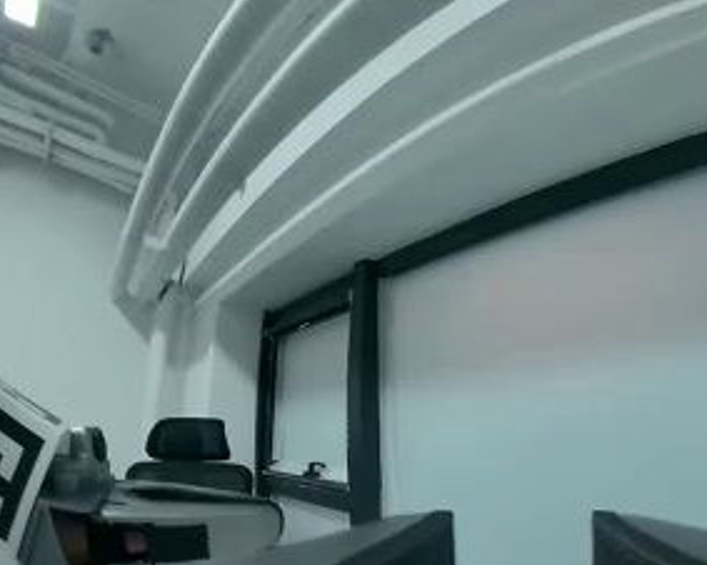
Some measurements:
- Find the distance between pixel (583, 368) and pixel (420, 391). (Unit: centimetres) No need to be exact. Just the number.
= 57
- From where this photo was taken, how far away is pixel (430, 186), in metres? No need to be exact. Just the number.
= 1.03
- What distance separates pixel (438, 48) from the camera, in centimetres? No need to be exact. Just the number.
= 87
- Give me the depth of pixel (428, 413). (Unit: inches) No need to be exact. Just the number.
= 45
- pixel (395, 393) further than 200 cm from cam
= no
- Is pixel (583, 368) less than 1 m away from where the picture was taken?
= yes
